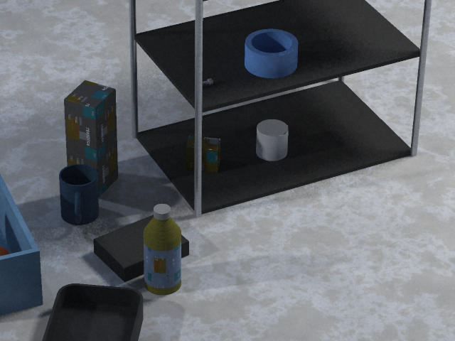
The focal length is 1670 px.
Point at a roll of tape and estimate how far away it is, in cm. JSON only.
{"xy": [271, 53], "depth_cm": 306.9}
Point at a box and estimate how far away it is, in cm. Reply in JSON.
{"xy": [92, 131], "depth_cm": 309.0}
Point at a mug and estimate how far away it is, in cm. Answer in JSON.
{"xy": [79, 194], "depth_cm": 305.4}
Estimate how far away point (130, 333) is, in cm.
285.4
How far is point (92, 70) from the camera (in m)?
3.551
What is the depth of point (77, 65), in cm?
356.7
